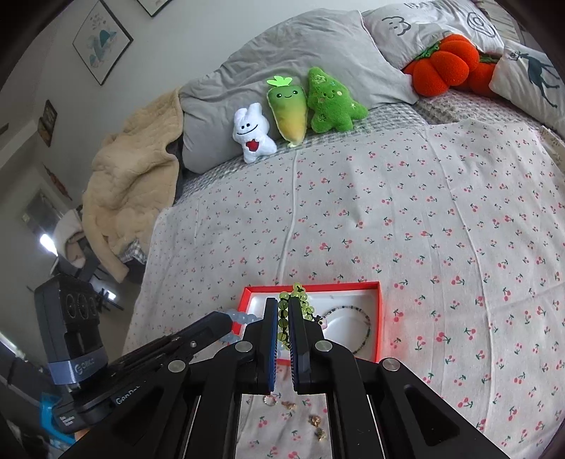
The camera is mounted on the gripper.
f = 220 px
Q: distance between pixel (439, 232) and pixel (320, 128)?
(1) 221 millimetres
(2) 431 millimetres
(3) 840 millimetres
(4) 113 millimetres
2
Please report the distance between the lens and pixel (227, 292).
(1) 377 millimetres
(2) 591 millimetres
1
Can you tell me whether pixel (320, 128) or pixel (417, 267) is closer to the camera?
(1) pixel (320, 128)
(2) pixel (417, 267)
2
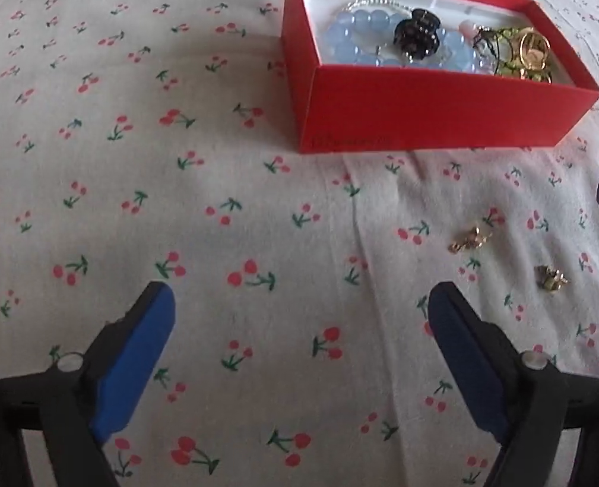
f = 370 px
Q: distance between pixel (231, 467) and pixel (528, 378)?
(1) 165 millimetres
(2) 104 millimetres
2
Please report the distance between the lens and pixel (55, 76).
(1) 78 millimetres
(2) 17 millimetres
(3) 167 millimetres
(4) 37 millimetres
3
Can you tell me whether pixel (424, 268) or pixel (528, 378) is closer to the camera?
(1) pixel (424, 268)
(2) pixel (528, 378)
2
